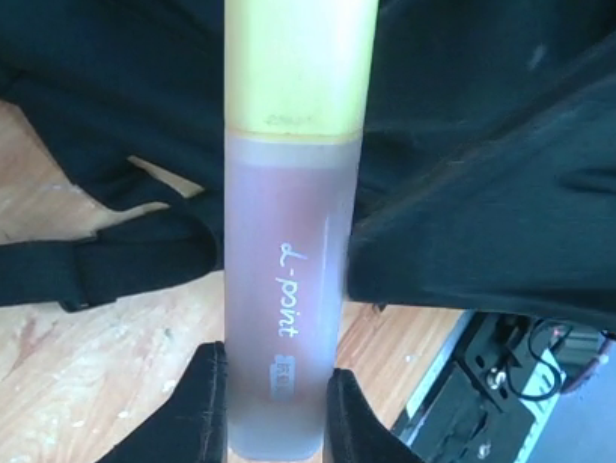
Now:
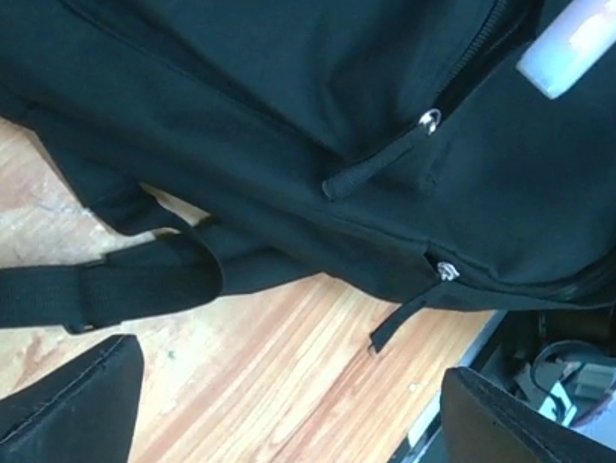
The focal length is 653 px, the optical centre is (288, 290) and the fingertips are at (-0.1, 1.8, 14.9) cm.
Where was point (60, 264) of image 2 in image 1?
[53, 241]
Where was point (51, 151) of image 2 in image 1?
[37, 127]
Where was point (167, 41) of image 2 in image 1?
[155, 2]
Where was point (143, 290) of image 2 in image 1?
[138, 266]
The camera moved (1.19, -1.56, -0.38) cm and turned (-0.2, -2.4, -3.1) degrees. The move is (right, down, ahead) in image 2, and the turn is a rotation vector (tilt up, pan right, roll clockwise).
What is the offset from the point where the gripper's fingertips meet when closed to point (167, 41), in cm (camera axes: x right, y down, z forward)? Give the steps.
Match in image 1: (155, 2)
Lens distortion: small
Without the rotation = (155, 2) rotated by (0.2, 2.4, 3.1) degrees = (199, -5)
Disparity in y = -5 - 41 = -46 px
Pixels from centre = -5 - 290 = -295 px
Depth = (focal length × move down - pixels from centre × move ahead) / disparity = (653 × (-1.56) - (-295) × (-0.38)) / (-46) = (-1018.68 - 112.1) / (-46) = -1130.78 / (-46) = 24.6 cm
Right of the camera = (x - centre x) × depth / focal length = (167 - 288) × 24.6 / 653 = -4.6 cm
Down from the camera = (y - centre y) × depth / focal length = (41 - 290) × 24.6 / 653 = -9.4 cm
From the fingertips = (right, down, depth) - fingertips = (-4.6, -9.4, 24.6) - (-0.1, 1.8, 14.9) = (-4.5, -11.2, 9.7) cm
Is that point where the fingertips would close? no
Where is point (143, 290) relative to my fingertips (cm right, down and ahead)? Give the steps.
Match in image 1: (138, 266)
Lens distortion: small
Without the rotation = (138, 266) rotated by (0.2, 2.4, 3.1) degrees = (168, 257)
Disparity in y = 257 - 290 = -33 px
Pixels from centre = 257 - 290 = -33 px
Depth = (focal length × move down - pixels from centre × move ahead) / disparity = (653 × (-1.56) - (-33) × (-0.38)) / (-33) = (-1018.68 - 12.54) / (-33) = -1031.22 / (-33) = 31.2 cm
Right of the camera = (x - centre x) × depth / focal length = (143 - 288) × 31.2 / 653 = -6.9 cm
Down from the camera = (y - centre y) × depth / focal length = (290 - 290) × 31.2 / 653 = 0.0 cm
From the fingertips = (right, down, depth) - fingertips = (-6.9, 0.0, 31.2) - (-0.1, 1.8, 14.9) = (-6.8, -1.8, 16.3) cm
Is that point where the fingertips would close? no
